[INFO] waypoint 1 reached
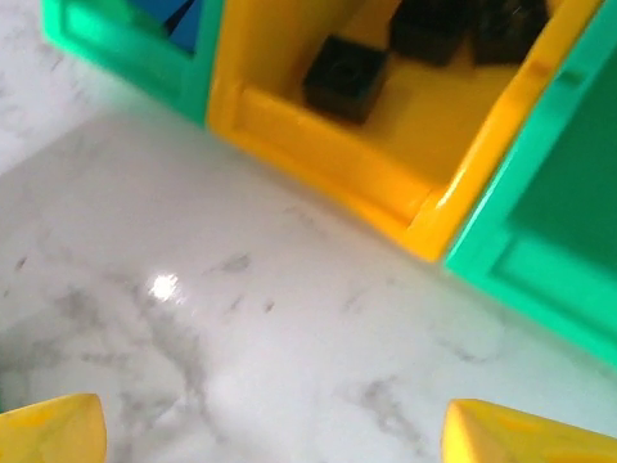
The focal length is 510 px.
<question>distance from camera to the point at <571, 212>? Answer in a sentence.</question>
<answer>In this image, the depth of the point at <571, 212> is roughly 0.226 m.</answer>
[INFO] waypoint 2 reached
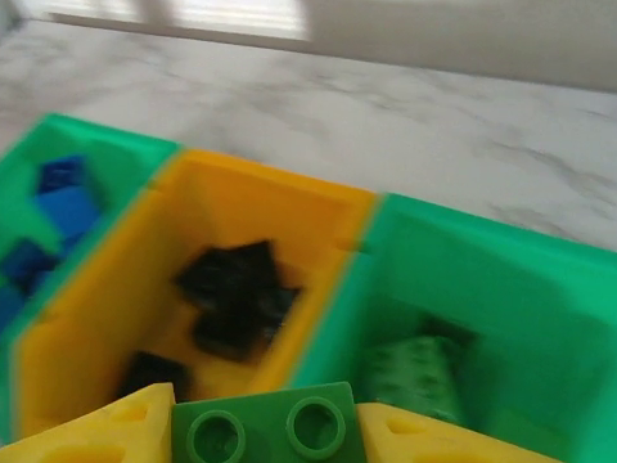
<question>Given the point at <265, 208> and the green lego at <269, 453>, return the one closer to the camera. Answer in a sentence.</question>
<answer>Looking at the point at <265, 208> and the green lego at <269, 453>, the camera sits closer to the green lego at <269, 453>.</answer>
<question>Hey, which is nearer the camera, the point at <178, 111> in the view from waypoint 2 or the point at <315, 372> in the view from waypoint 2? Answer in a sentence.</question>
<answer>Checking the point at <178, 111> in the view from waypoint 2 against the point at <315, 372> in the view from waypoint 2, the one with less depth is the point at <315, 372> in the view from waypoint 2.</answer>
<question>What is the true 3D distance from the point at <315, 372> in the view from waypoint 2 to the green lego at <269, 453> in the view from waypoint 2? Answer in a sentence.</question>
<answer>From the point at <315, 372> in the view from waypoint 2 to the green lego at <269, 453> in the view from waypoint 2 it is 0.118 m.</answer>
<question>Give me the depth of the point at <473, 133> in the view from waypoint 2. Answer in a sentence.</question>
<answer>The point at <473, 133> in the view from waypoint 2 appears at a camera distance of 0.377 m.</answer>
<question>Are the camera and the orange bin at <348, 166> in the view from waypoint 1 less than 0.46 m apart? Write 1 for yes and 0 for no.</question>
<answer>1</answer>
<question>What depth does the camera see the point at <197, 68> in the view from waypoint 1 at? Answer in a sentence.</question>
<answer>Seen from the camera, the point at <197, 68> in the view from waypoint 1 lies at a depth of 0.220 m.</answer>
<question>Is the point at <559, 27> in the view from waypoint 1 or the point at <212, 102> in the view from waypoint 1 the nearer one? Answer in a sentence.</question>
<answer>Between the point at <559, 27> in the view from waypoint 1 and the point at <212, 102> in the view from waypoint 1, the one closer to the camera is the point at <559, 27> in the view from waypoint 1.</answer>
